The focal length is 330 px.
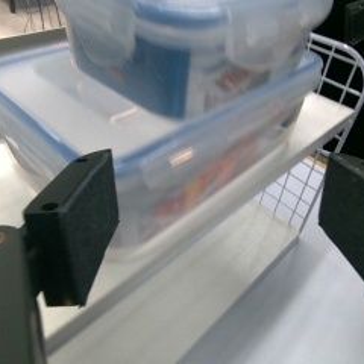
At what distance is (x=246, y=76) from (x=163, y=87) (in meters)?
0.05

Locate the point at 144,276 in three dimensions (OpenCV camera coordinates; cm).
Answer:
(-1.9, 5.0, 17.4)

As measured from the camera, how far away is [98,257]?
0.302ft

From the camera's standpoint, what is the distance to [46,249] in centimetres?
7.5

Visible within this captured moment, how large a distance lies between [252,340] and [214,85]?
292 mm

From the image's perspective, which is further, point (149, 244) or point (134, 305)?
point (134, 305)

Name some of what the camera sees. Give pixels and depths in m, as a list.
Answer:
- small container (194, 52): 0.130 m

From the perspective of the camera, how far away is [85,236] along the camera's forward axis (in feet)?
0.27

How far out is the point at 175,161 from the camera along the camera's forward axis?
0.471 ft

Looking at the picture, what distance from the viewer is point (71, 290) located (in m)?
0.08

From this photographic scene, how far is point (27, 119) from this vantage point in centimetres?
14.7

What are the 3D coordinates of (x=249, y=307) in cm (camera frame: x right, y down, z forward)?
(7.7, 14.2, 37.0)

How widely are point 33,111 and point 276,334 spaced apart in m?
0.33

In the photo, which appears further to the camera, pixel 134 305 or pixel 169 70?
pixel 134 305

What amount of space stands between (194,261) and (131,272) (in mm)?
236

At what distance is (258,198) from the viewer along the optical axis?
484 mm

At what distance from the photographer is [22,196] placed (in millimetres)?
205

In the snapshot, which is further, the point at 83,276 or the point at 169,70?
the point at 169,70
